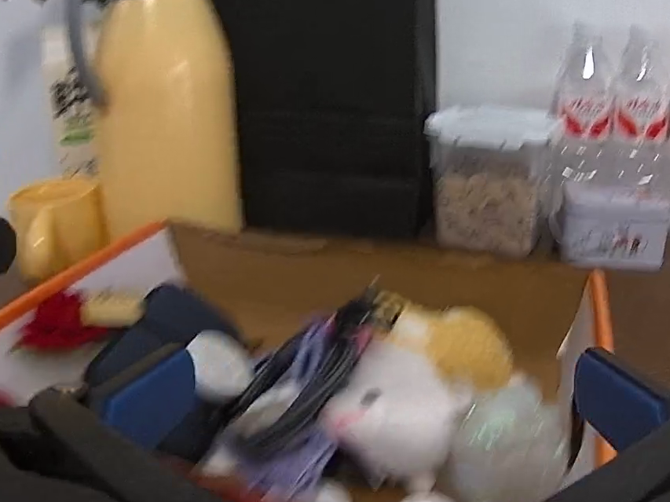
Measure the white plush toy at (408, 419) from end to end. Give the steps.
Real size ~ 5.4 cm
Opposite edges: (344, 387), (451, 440)
Size in the image = sqrt((451 - 344)**2 + (440 - 387)**2) = 119 px
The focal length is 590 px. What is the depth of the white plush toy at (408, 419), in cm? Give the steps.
Distance = focal length * real size / size in the image = 590 * 5.4 / 119 = 26.8 cm
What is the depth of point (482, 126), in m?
0.531
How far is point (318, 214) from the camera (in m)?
0.611
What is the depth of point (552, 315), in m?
0.374
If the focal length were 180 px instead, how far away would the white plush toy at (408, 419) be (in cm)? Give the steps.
Distance = focal length * real size / size in the image = 180 * 5.4 / 119 = 8.2 cm
